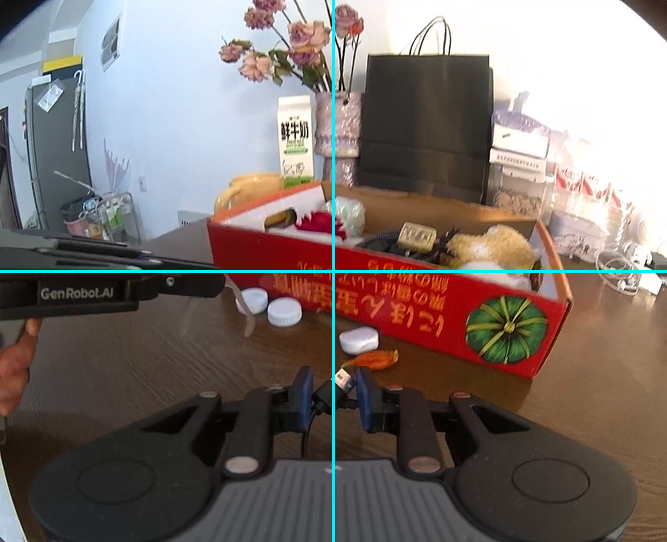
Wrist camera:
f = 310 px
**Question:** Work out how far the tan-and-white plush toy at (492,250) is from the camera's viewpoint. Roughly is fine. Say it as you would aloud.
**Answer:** twenty-six centimetres

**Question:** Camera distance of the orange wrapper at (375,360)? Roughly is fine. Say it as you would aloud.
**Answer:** twenty-one centimetres

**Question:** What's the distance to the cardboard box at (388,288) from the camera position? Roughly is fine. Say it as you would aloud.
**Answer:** twenty-two centimetres

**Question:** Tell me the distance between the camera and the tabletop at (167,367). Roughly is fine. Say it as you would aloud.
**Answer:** twenty-one centimetres

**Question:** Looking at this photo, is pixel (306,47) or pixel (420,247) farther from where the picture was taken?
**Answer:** pixel (306,47)

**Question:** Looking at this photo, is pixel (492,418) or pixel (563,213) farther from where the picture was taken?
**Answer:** pixel (563,213)

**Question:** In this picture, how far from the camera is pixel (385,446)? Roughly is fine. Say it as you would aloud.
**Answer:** sixteen centimetres

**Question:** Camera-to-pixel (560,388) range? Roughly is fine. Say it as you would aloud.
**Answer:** nineteen centimetres

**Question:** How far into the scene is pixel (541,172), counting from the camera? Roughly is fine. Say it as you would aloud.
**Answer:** thirty-nine centimetres

